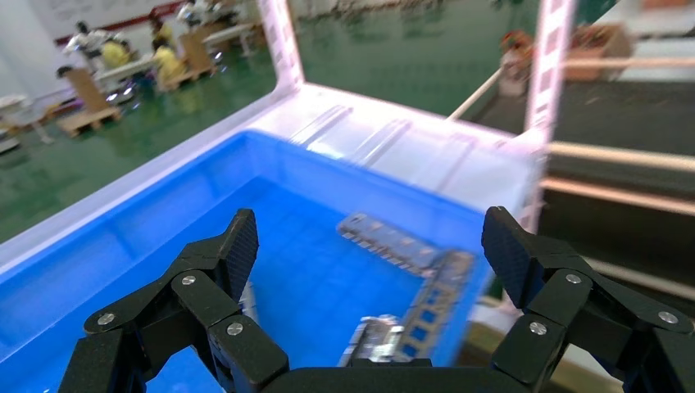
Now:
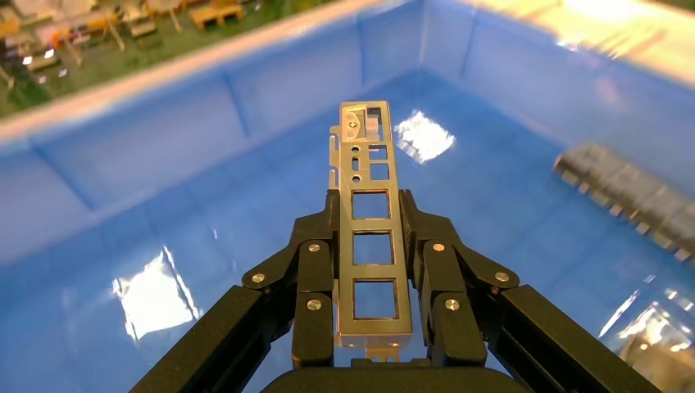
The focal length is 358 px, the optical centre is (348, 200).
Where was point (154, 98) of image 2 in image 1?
[58, 248]
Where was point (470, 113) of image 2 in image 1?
[291, 204]
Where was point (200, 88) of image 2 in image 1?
[92, 233]
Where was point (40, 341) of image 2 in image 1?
out of view
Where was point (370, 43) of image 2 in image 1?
[213, 173]
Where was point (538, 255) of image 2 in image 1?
[330, 288]
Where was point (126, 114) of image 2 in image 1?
[37, 264]
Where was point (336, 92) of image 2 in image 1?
[197, 209]
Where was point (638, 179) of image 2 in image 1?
[380, 229]
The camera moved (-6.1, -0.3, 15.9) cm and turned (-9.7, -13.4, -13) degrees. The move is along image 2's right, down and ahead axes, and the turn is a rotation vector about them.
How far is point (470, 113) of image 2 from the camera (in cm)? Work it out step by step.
Same point in image 1: (291, 204)
Lens distortion: small
Without the rotation = (291, 204) rotated by (9.7, 13.4, 13) degrees = (382, 140)
Parallax in x = 382 - 470 = -88 px
Pixels from centre = 382 - 348 = 34 px
Depth = (focal length * move right - pixels from centre * move ahead) / parallax = (358 * (-6.1) - 34 * 15.9) / (-88) = (-2183.8 - 540.6) / (-88) = -2724.4 / (-88) = 31.0 cm
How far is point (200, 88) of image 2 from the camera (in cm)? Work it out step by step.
Same point in image 1: (92, 233)
Lens distortion: small
Without the rotation = (92, 233) rotated by (9.7, 13.4, 13) degrees = (205, 129)
Parallax in y = 129 - 88 = 41 px
Pixels from centre = 129 - 200 = -71 px
Depth = (focal length * move down - pixels from centre * move ahead) / parallax = (358 * (-0.3) - (-71) * 15.9) / 41 = (-107.4 - (-1128.9)) / 41 = 1021.5 / 41 = 24.9 cm
